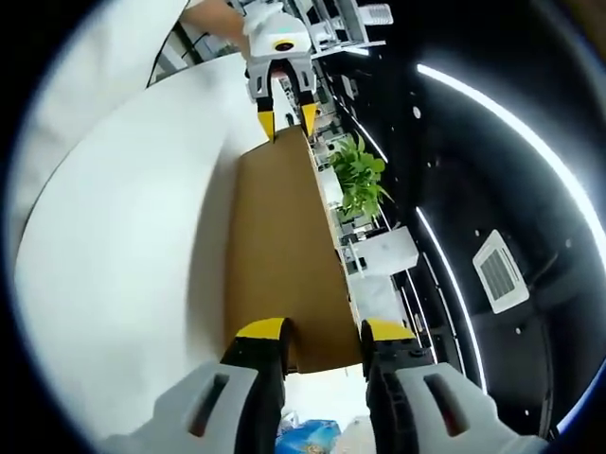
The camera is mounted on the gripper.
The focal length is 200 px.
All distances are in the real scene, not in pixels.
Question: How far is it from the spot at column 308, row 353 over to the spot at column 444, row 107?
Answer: 330.1 cm

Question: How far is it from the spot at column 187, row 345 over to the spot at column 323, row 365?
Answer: 8.6 cm

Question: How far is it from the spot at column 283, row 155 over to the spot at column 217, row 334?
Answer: 19.5 cm

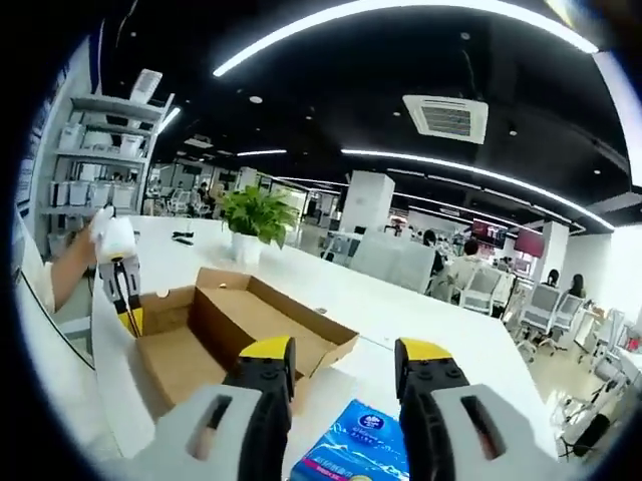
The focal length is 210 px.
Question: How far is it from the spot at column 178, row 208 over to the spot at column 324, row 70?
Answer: 464.2 cm

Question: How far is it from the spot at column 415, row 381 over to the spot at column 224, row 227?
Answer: 175.5 cm

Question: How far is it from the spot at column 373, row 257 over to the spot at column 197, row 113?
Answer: 459.3 cm

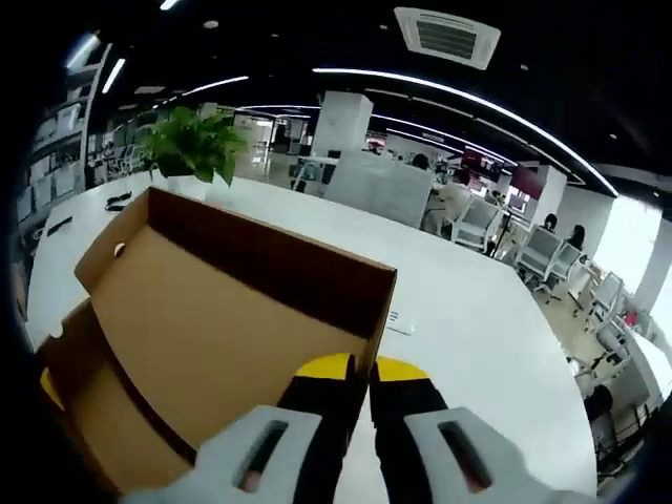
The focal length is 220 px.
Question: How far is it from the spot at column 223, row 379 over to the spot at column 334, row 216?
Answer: 51.9 cm

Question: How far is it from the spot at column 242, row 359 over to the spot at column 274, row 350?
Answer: 2.3 cm

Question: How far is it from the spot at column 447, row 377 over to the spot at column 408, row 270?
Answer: 22.4 cm

